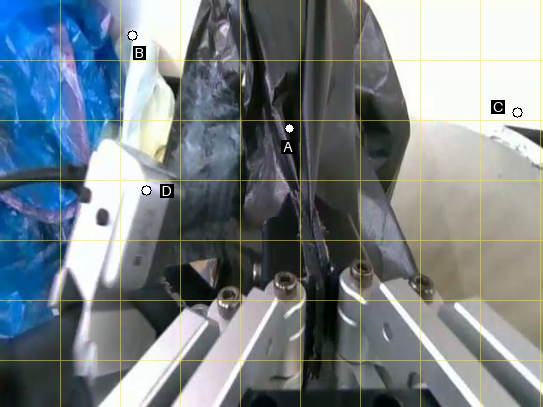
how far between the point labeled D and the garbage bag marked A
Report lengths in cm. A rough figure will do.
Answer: 7 cm
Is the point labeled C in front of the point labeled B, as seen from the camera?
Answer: yes
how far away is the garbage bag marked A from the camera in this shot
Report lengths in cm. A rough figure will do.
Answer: 13 cm
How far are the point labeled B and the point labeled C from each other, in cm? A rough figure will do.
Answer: 71 cm
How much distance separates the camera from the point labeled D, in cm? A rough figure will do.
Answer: 11 cm
